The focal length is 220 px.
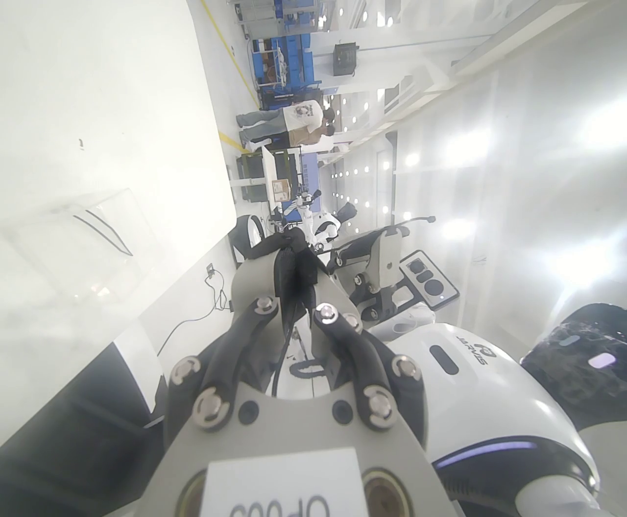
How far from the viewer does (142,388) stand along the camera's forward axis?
0.66 metres

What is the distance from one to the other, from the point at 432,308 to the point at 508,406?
280 millimetres

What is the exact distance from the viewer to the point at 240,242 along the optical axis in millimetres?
2480

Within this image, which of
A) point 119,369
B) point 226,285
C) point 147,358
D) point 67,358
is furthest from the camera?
point 226,285

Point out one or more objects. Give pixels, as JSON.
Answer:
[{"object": "clear plastic box", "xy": [74, 244]}, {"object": "black strap", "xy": [286, 337]}]

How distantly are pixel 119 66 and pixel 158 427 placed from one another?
31.98 inches

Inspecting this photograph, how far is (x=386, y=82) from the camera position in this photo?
4.92 metres

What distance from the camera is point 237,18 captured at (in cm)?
397.9

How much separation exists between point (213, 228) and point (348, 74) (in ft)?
19.81

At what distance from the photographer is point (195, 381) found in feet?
0.24

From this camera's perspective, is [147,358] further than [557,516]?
Yes

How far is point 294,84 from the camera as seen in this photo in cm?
499.6

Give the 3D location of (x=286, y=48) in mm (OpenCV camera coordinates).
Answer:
(-324, -4412, 4634)

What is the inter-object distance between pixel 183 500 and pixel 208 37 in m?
3.92

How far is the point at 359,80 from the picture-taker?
493.9cm

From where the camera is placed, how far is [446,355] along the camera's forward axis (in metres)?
0.42

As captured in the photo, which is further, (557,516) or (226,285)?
(226,285)

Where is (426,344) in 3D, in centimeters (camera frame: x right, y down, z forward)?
(26.6, 18.8, 46.6)
